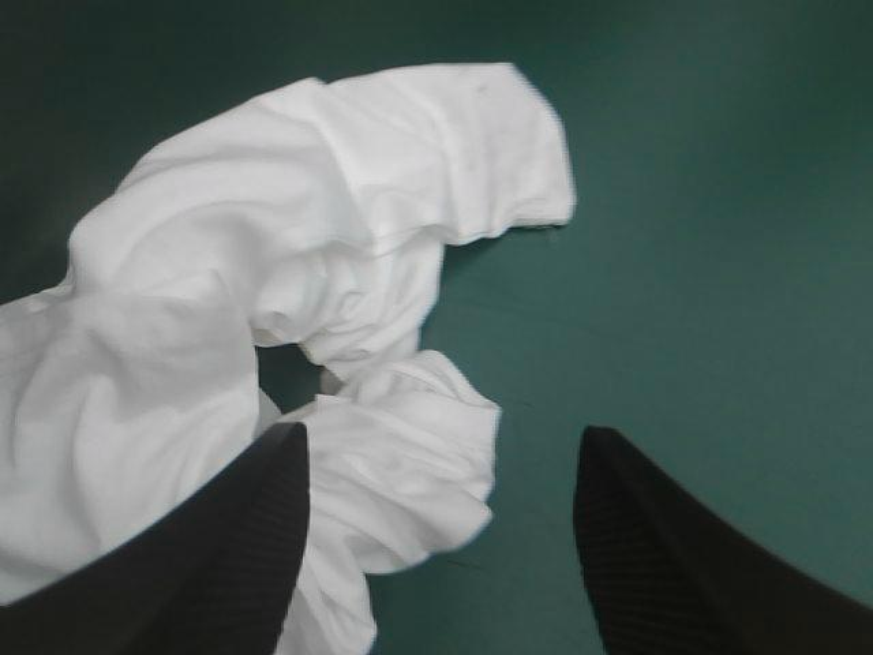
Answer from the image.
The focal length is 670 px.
Relative to the gripper, how far over to the left or right is the T-shirt at <273, 273>?
[A] left 2.3 inches
[B] right 2.3 inches
A
Need depth of the T-shirt at <273, 273> from the camera.
[A] 9.3 inches
[B] 5.8 inches
A
